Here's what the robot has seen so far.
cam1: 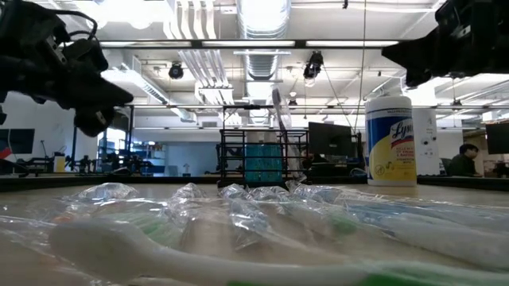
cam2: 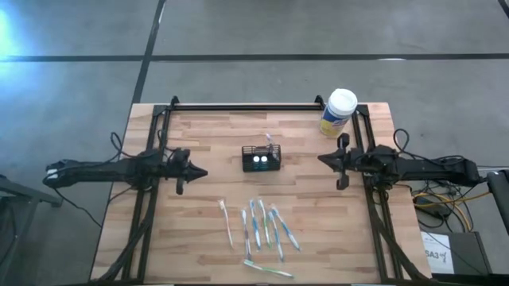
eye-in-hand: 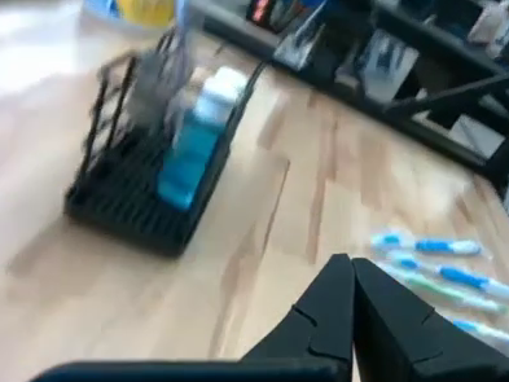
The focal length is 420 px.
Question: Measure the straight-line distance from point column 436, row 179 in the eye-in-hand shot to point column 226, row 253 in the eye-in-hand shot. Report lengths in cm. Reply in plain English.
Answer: The straight-line distance between point column 436, row 179 in the eye-in-hand shot and point column 226, row 253 in the eye-in-hand shot is 29.9 centimeters.

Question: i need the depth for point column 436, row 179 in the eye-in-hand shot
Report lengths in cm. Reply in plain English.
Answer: The scene depth at point column 436, row 179 in the eye-in-hand shot is 44.0 centimeters.

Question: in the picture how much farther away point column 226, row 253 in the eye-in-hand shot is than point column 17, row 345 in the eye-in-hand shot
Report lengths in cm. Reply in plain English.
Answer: Along the optical axis, point column 226, row 253 in the eye-in-hand shot is offset behind point column 17, row 345 in the eye-in-hand shot by 7.5 centimeters.

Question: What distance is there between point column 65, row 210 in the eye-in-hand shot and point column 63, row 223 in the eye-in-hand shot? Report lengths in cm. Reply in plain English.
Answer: Between point column 65, row 210 in the eye-in-hand shot and point column 63, row 223 in the eye-in-hand shot, the distance is 0.6 centimeters.

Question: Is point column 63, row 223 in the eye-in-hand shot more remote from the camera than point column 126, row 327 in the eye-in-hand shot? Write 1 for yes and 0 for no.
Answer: 1

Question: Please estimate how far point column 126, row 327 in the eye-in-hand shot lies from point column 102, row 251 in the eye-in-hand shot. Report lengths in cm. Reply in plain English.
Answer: The straight-line distance between point column 126, row 327 in the eye-in-hand shot and point column 102, row 251 in the eye-in-hand shot is 4.2 centimeters.

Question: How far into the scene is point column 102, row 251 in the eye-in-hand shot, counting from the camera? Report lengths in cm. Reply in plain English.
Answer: Point column 102, row 251 in the eye-in-hand shot appears at a camera distance of 20.9 centimeters.

